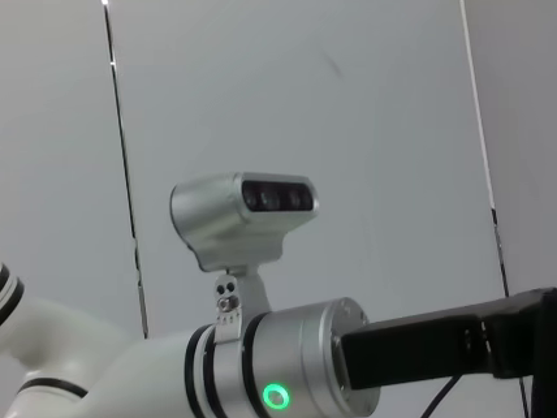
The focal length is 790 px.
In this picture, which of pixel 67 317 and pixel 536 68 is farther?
pixel 536 68

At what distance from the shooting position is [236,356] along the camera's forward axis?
398mm

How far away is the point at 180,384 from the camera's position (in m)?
0.407

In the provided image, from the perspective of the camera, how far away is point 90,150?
80.7 centimetres

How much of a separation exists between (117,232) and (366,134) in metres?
0.298

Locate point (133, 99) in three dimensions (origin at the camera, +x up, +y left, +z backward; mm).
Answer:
(115, 152, -822)

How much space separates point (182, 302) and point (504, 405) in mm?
400

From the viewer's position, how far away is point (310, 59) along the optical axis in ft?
2.889

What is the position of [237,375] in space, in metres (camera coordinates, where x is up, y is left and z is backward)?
(-0.083, 0.020, -0.394)

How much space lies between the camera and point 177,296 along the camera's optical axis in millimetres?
825

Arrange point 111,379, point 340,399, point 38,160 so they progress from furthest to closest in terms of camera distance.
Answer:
point 38,160, point 111,379, point 340,399

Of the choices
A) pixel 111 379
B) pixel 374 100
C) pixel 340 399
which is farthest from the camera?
pixel 374 100

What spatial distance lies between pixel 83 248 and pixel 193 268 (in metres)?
0.114

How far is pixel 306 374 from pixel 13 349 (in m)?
0.174

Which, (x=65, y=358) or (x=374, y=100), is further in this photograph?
(x=374, y=100)

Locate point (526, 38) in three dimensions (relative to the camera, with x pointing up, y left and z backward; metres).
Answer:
(0.181, -0.263, -0.836)

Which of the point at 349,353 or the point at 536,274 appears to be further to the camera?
the point at 536,274

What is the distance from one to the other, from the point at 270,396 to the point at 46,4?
1.849 ft

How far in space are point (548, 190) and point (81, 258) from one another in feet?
1.607

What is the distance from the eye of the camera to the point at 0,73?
787 mm

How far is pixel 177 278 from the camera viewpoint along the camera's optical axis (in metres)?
0.826

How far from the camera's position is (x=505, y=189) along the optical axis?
0.908 m

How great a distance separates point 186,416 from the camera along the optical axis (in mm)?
408
